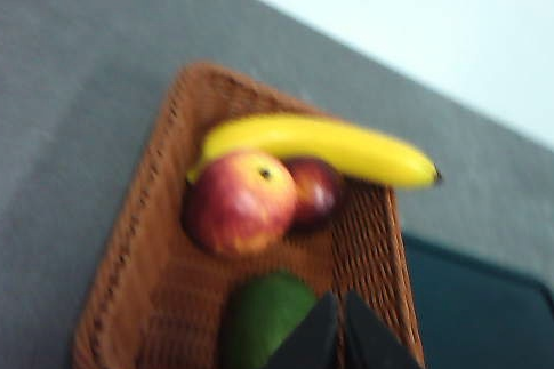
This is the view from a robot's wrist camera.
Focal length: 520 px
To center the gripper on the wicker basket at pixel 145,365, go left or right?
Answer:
left
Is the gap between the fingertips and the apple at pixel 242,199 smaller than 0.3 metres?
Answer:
yes
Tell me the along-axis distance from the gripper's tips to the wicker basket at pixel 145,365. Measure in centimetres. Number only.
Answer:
13.3
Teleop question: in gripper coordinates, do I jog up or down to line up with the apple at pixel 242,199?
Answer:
down
